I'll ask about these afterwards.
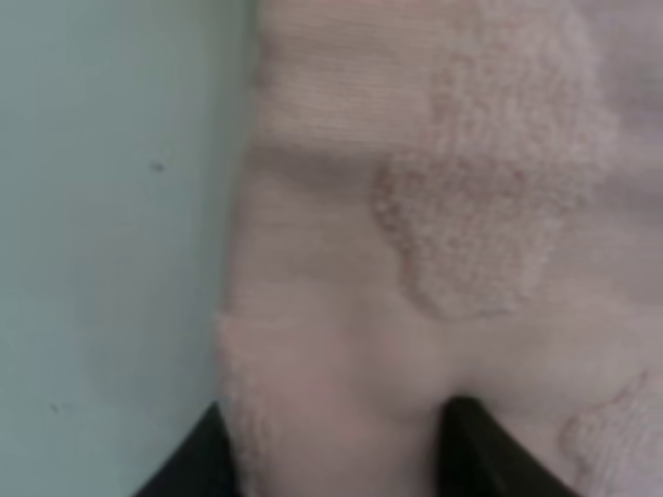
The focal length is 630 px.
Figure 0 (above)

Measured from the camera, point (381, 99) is 9.4 centimeters away.
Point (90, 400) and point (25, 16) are 7.1 centimeters apart.
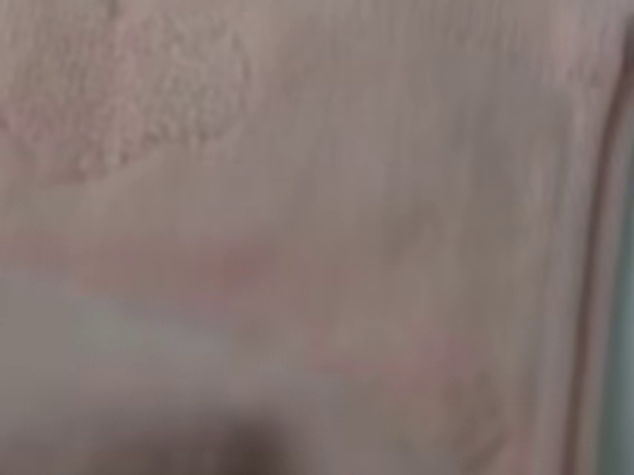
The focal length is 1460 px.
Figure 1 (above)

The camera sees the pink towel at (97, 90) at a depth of 21.4 centimeters.
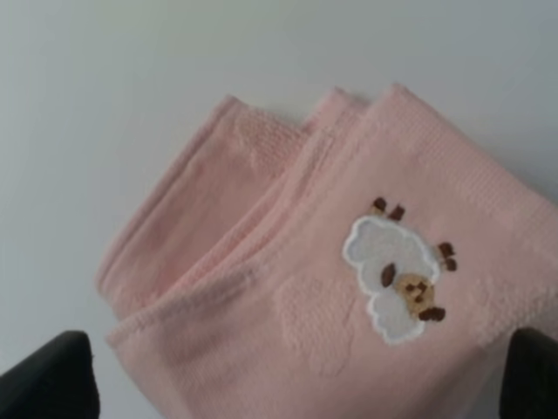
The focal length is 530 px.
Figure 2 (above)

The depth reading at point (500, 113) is 18.9 centimeters.
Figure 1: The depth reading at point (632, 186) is 22.4 centimeters.
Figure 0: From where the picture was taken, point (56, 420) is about 12.7 centimeters away.
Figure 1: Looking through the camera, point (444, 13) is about 22.4 centimeters away.
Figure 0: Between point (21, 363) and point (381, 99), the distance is 8.4 centimeters.
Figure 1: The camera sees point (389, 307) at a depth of 21.1 centimeters.
